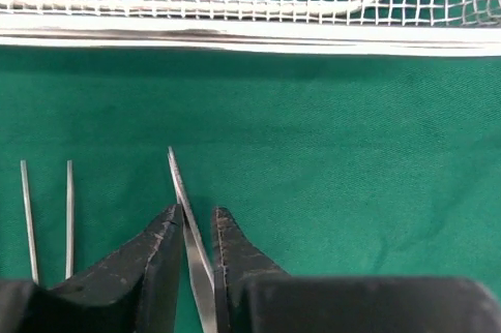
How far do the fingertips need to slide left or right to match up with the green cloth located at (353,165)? 6.3 cm to the right
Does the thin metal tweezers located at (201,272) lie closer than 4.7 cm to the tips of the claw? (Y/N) Y
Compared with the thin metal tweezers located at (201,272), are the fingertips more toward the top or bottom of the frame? top
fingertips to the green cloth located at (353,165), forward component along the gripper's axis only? 2.4 cm
